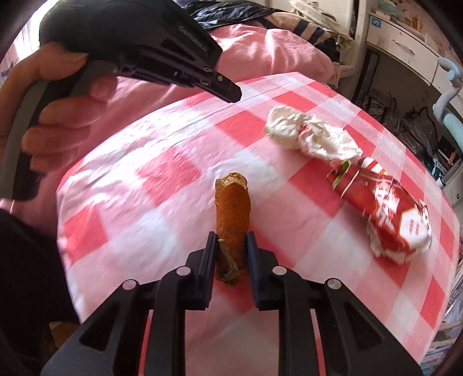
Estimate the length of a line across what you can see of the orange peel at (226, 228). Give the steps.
Real span ≈ 2.2 cm
Edge pixels: (215, 228), (248, 228)
Span in pixels = 248 − 215 = 33 px
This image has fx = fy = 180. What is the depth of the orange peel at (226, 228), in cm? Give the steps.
Distance from the camera = focal length × real span / span in pixels = 180 × 2.2 / 33 = 12.0 cm
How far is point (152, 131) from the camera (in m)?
0.202
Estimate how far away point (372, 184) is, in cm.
14.2
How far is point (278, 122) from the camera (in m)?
0.165
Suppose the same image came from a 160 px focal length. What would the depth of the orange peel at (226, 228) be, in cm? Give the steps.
Distance from the camera = focal length × real span / span in pixels = 160 × 2.2 / 33 = 10.7 cm
